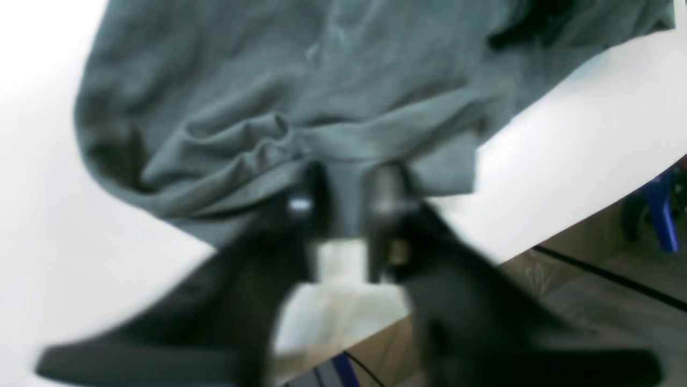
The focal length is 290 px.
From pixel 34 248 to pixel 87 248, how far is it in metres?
0.01

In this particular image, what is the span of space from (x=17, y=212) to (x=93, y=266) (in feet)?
0.09

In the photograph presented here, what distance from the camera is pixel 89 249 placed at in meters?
0.10

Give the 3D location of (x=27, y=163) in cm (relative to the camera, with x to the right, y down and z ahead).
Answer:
(-9.5, -1.0, 8.4)

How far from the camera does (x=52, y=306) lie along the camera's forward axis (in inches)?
3.82

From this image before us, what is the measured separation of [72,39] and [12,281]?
0.08 meters

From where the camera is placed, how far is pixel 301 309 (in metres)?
0.13

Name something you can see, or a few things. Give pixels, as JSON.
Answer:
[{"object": "t-shirt", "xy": [280, 98]}]

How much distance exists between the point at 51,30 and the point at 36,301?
0.09 metres

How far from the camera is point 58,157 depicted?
8.7cm

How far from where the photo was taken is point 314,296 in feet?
0.44

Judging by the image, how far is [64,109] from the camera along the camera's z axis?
0.279 feet

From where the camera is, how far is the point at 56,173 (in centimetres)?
8.7

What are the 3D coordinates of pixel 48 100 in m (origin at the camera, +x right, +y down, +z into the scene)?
(-0.088, -0.028, 0.083)

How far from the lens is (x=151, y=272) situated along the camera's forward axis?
10.5 centimetres
